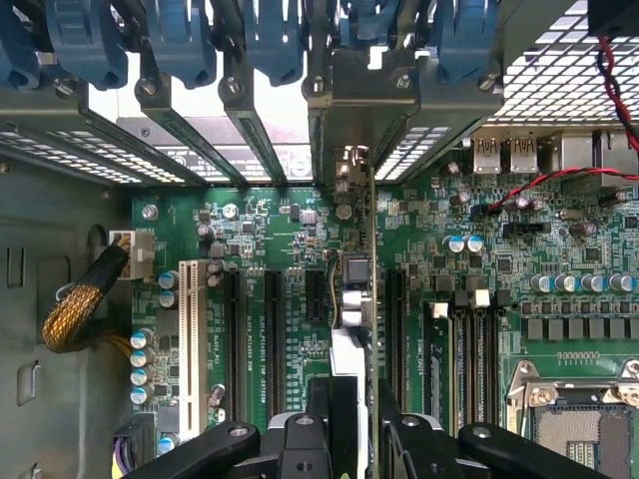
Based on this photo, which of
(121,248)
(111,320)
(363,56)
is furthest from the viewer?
(111,320)

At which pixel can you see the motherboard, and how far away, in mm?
(281,235), 204 mm

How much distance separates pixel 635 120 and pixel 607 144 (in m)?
0.01

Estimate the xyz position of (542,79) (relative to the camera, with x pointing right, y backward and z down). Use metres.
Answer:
(0.073, -0.127, -0.054)

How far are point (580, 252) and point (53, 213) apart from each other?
0.817ft

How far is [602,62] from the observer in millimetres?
89

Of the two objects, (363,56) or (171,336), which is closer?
(363,56)

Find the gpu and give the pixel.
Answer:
[351,291]

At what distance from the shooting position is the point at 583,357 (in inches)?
7.93

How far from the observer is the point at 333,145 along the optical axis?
0.425ft

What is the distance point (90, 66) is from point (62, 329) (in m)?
0.09

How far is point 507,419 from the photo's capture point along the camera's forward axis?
20.0 cm

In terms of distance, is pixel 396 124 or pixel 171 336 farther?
pixel 171 336

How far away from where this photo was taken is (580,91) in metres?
0.14

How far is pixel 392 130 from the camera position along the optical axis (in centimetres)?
11.4

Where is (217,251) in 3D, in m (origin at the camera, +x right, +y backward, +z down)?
(-0.052, -0.203, 0.004)

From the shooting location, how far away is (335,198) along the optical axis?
7.86 inches

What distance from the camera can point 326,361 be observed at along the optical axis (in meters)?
0.20

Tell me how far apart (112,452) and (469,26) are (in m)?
0.22
